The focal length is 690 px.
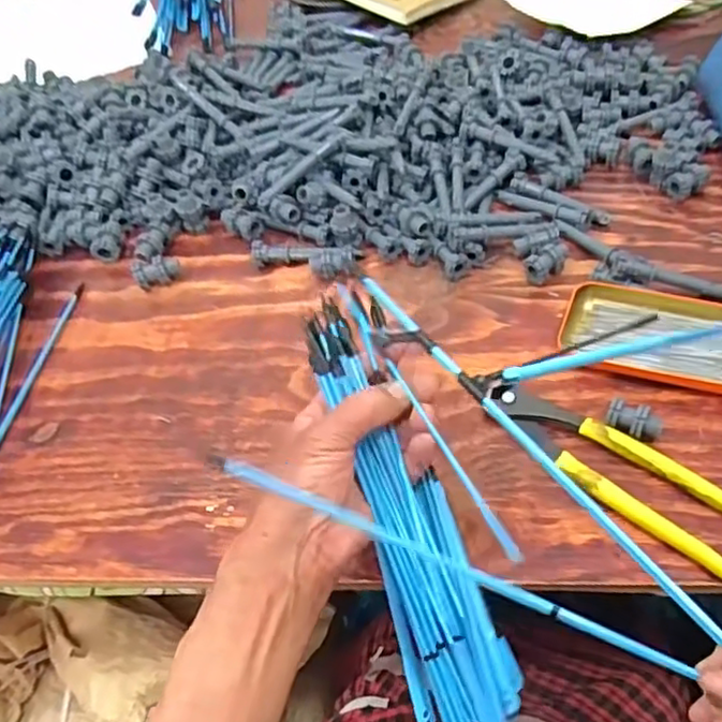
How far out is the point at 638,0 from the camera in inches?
32.70

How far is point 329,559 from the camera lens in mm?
363

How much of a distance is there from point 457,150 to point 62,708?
2.521ft

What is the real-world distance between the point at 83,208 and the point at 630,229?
516mm

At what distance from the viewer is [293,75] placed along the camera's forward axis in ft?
2.835

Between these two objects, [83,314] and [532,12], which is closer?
[83,314]

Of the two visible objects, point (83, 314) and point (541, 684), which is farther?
point (83, 314)

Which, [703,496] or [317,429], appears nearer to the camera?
[317,429]

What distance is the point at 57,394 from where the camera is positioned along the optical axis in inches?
24.14

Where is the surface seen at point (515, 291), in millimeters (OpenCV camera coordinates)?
(134, -57, 588)

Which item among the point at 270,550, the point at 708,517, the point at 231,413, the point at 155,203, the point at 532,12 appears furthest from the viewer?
the point at 532,12

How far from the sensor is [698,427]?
1.519ft

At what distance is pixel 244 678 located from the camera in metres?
0.337

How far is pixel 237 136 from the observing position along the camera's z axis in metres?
0.756

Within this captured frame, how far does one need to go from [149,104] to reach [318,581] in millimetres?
605

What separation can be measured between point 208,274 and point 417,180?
21.0cm

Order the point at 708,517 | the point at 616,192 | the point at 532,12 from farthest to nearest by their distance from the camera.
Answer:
the point at 532,12
the point at 616,192
the point at 708,517

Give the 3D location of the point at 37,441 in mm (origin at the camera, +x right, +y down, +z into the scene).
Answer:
(-249, 68, 585)

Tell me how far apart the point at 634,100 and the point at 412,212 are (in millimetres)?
275

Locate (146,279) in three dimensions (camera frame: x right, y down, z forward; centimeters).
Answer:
(-18.5, -6.7, 66.9)

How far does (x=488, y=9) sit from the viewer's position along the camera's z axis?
90.2 centimetres

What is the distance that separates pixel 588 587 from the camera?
0.400 meters

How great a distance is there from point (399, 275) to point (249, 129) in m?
0.250
